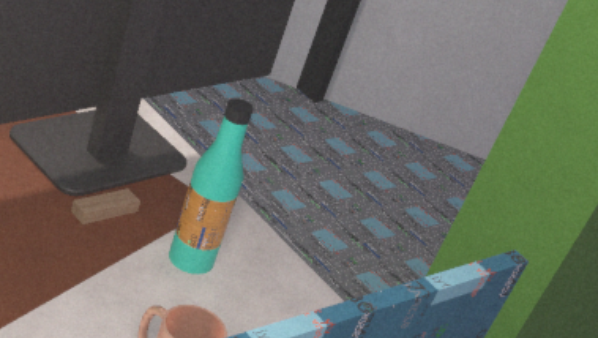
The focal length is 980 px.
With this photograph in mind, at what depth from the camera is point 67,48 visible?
48.06 inches

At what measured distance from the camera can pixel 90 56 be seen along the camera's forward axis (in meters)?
1.26

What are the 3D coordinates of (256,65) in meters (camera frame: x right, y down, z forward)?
(-0.067, -0.158, 1.517)

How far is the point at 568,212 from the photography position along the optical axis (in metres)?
2.00

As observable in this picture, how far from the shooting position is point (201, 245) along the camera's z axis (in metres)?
1.19

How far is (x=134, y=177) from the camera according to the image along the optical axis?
4.381 ft

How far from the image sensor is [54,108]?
1264 mm

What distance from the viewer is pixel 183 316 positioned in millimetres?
996

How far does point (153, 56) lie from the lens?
1.34 metres

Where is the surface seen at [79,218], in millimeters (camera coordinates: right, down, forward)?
(-281, 63, 1232)

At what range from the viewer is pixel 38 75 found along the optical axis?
1212mm
